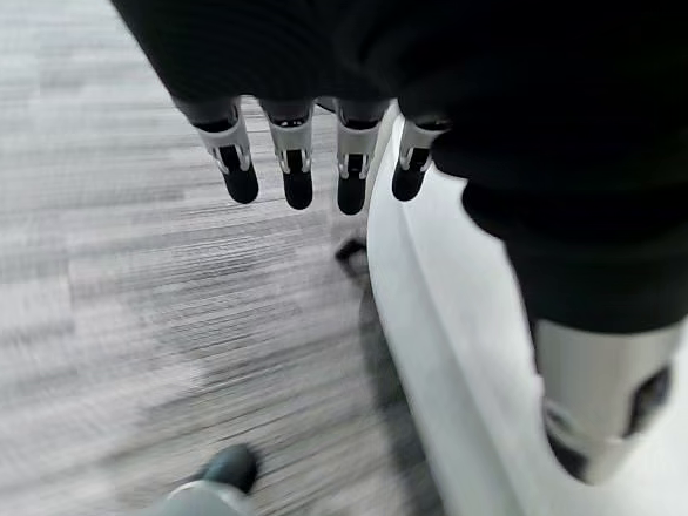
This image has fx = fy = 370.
farther target (the spot at pixel (517, 501), the spot at pixel (640, 162)) = spot at pixel (517, 501)
deeper object, the spot at pixel (312, 63) vs the spot at pixel (618, 248) = spot at pixel (312, 63)
camera depth of the spot at pixel (304, 382) (centimeters) = 55.8
distance to the spot at pixel (291, 235) minus distance to the spot at pixel (682, 455) (centimeters) = 48.2
